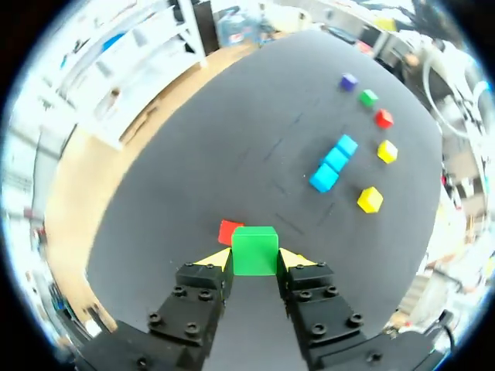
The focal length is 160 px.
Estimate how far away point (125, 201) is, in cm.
25.3
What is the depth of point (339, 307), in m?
0.049
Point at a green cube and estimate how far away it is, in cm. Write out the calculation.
Position in the image: (254, 249)
Opposite edges: (231, 251), (278, 251)
Span in pixels = 278 - 231 = 47 px
Actual span ~ 3.1 cm
Depth = focal length * actual span / span in pixels = 160 * 3.1 / 47 = 10.6 cm
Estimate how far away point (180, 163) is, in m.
0.264
